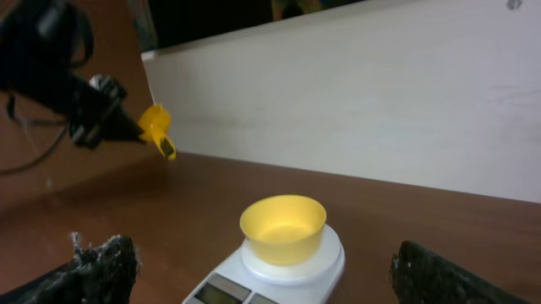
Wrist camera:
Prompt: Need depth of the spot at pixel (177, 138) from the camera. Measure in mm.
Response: 1072mm

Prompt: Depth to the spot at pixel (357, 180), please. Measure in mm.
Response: 653mm

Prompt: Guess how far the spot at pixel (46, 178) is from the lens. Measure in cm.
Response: 80.9cm

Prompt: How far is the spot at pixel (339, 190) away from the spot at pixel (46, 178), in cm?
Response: 84.3cm

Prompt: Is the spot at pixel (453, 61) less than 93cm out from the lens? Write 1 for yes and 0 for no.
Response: 1

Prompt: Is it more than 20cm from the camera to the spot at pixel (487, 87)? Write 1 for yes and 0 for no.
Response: 1

